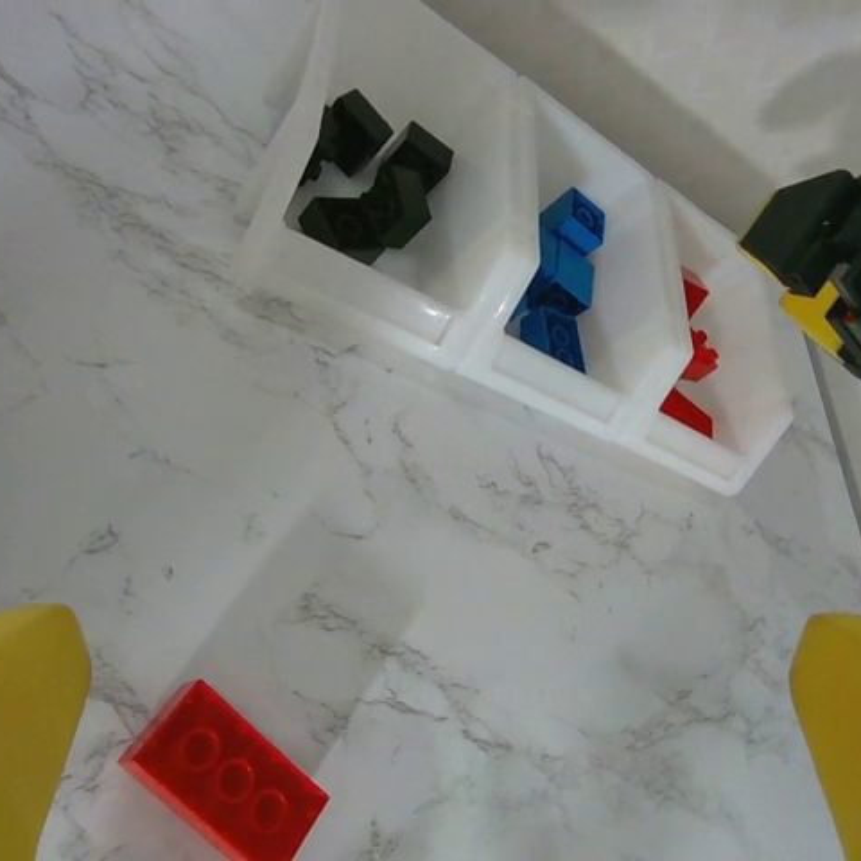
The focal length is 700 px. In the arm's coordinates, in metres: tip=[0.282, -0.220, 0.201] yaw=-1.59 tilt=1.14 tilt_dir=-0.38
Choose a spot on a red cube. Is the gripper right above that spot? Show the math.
Red cube: at (201, 757)
Going straight down, the gripper lands at: (84, 733)
Error right in the image ≈ 0.032 m
Error up in the image ≈ -0.006 m
Image right, in the arm's axes = (cos(yaw), sin(yaw)) = (cos(-1.59), sin(-1.59)) = (-0.019, -1.000)
Image up, in the arm's axes = (-sin(yaw), cos(yaw)) = (1.000, -0.019)
Move = error right × image right + error up × image up = 0.032 × (-0.019, -1.000) + (-0.006) × (1.000, -0.019) = (-0.007, -0.032) m
New position = tip + move = (0.282, -0.220) + (-0.007, -0.032) = (0.275, -0.252) m
Length of the move = √((-0.007)² + (-0.032)²) = 0.033 m
Lined up (within 0.02 m)? 0.033 ≥ 0.02, so no
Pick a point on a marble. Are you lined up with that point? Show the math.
Marble: at (515, 641)
Going straight down, the gripper lands at: (84, 733)
Error right in the image ≈ 0.191 m
Error up in the image ≈ 0.056 m
Image right, in the arm's axes = (cos(yaw), sin(yaw)) = (cos(-1.59), sin(-1.59)) = (-0.019, -1.000)
Image up, in the arm's axes = (-sin(yaw), cos(yaw)) = (1.000, -0.019)
Move = error right × image right + error up × image up = 0.191 × (-0.019, -1.000) + 0.056 × (1.000, -0.019) = (0.052, -0.192) m
New position = tip + move = (0.282, -0.220) + (0.052, -0.192) = (0.334, -0.412) m
Length of the move = √(0.052² + (-0.192)²) = 0.199 m
Lined up (within 0.02 m)? 0.199 ≥ 0.02, so no
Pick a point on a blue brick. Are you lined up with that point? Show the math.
Blue brick: at (571, 216)
Going straight down, the gripper lands at: (84, 733)
Error right in the image ≈ 0.206 m
Error up in the image ≈ 0.315 m
Image right, in the arm's axes = (cos(yaw), sin(yaw)) = (cos(-1.59), sin(-1.59)) = (-0.019, -1.000)
Image up, in the arm's axes = (-sin(yaw), cos(yaw)) = (1.000, -0.019)
Move = error right × image right + error up × image up = 0.206 × (-0.019, -1.000) + 0.315 × (1.000, -0.019) = (0.311, -0.212) m
New position = tip + move = (0.282, -0.220) + (0.311, -0.212) = (0.593, -0.432) m
Length of the move = √(0.311² + (-0.212)²) = 0.376 m
Lined up (within 0.02 m)? 0.376 ≥ 0.02, so no
